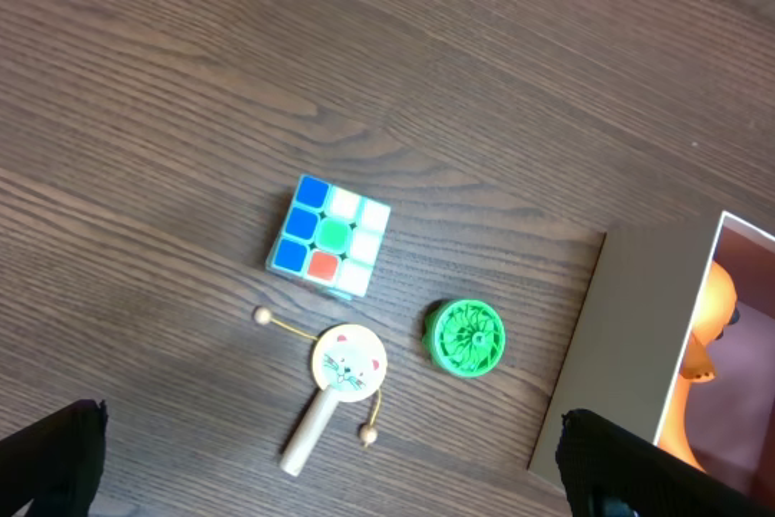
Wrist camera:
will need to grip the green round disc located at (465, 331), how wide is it Looks like 5.5 cm.
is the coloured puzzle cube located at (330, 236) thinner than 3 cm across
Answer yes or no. no
